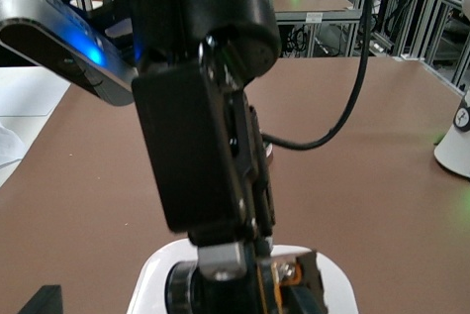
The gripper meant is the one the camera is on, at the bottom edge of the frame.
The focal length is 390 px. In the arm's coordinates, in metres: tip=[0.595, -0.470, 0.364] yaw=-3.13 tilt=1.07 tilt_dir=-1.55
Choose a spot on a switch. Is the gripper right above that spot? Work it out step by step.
Switch: at (229, 295)
Where the gripper would land: below the picture
Gap right in the picture ≈ 0.026 m
Gap up in the picture ≈ 0.031 m
Picture right, in the arm's axes = (cos(yaw), sin(yaw)) = (cos(-3.13), sin(-3.13)) = (-1.000, -0.012)
Picture up, in the arm's axes = (-sin(yaw), cos(yaw)) = (0.012, -1.000)
Move = gap right * picture right + gap up * picture up = 0.026 * (-1.000, -0.012) + 0.031 * (0.012, -1.000) = (-0.026, -0.031) m
New position = tip + move = (0.595, -0.470) + (-0.026, -0.031) = (0.569, -0.501) m
Length of the move = sqrt((-0.026)^2 + (-0.031)^2) = 0.040 m
Lined up (within 0.02 m)? 0.040 >= 0.02, so no
